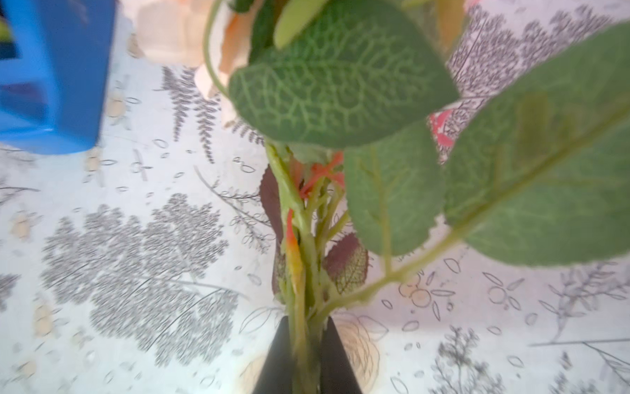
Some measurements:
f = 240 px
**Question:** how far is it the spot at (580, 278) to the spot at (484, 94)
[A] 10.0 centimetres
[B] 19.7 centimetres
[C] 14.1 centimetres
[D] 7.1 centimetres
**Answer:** [A]

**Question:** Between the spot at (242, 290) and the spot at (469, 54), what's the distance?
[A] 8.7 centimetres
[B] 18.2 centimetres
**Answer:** [B]

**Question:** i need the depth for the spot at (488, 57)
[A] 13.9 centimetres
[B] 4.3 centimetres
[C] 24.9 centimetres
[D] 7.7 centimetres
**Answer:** [A]

